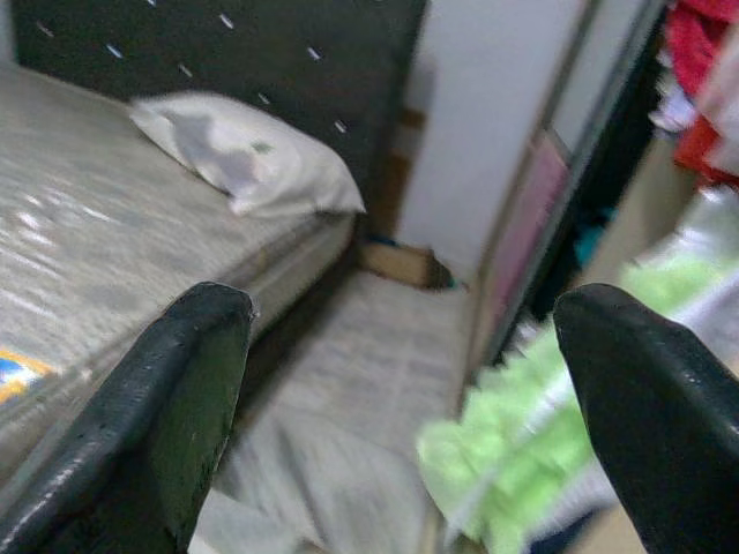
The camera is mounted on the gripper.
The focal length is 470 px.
Input: How much distance separates the camera from the spot at x=245, y=202? Use a full sentence.
Output: The spot at x=245, y=202 sits 103.8 cm from the camera.
Input: Compare the depth of the spot at x=57, y=379 and the spot at x=348, y=447; which is closer to the camera? Use a full sentence.
Output: Between the spot at x=57, y=379 and the spot at x=348, y=447, the one more in the foreground is the spot at x=57, y=379.
Input: Compute the depth of the spot at x=346, y=522 in camera coordinates. Use a full sentence.
Output: In this image, the depth of the spot at x=346, y=522 is roughly 88.5 cm.
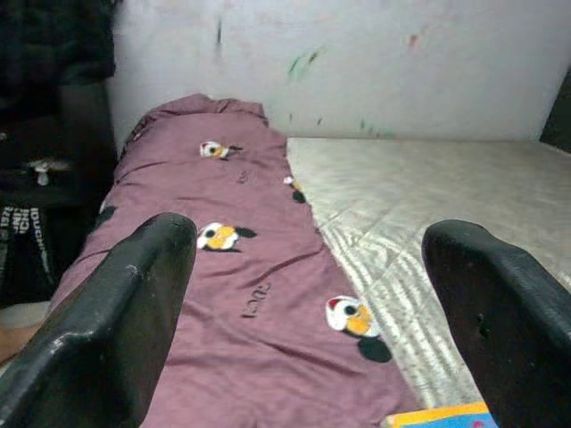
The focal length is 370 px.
Input: How much distance separates the camera from the spot at x=258, y=388? Use a full sentence.
Output: The spot at x=258, y=388 sits 44.4 cm from the camera.
Input: Compare the depth of the spot at x=62, y=90 and the spot at x=103, y=246; which is closer to the camera? Use a full sentence.
Output: Between the spot at x=62, y=90 and the spot at x=103, y=246, the one more in the foreground is the spot at x=103, y=246.
Input: Compute the depth of the spot at x=378, y=188 in camera coordinates. Use a full sentence.
Output: In this image, the depth of the spot at x=378, y=188 is roughly 104.6 cm.
